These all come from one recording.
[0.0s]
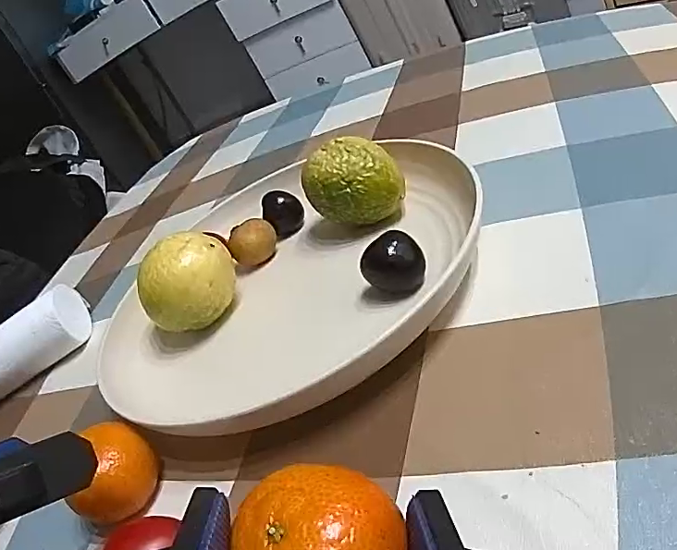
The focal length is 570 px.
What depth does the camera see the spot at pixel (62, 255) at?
0.744 meters
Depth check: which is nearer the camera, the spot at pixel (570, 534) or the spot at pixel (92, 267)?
the spot at pixel (570, 534)
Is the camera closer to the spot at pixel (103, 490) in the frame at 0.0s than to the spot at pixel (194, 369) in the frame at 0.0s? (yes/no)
yes
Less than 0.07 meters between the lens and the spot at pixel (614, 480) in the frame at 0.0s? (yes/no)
no
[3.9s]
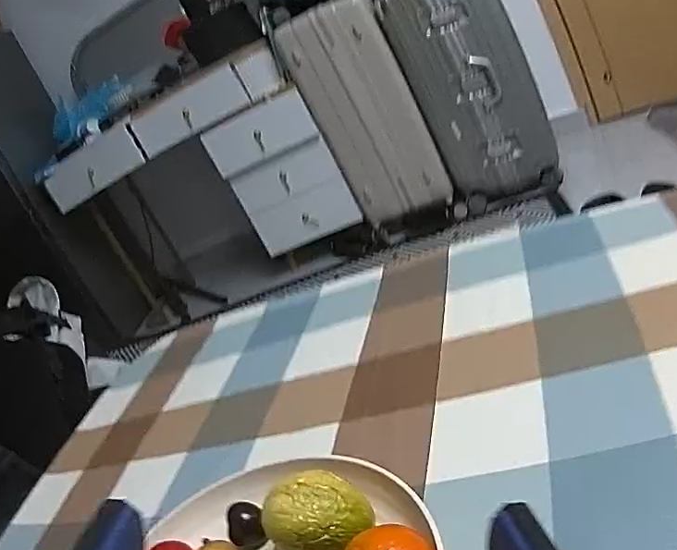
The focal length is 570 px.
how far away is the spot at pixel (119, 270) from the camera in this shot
2.206 meters
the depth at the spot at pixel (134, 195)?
2.256 meters
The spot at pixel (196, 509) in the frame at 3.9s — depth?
0.301 meters
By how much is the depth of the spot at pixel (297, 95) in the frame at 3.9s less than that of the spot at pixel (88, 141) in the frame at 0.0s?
0.307 meters
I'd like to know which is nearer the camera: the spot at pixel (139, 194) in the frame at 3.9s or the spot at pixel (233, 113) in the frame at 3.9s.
the spot at pixel (233, 113) in the frame at 3.9s
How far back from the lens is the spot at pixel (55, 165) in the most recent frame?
1.810 meters
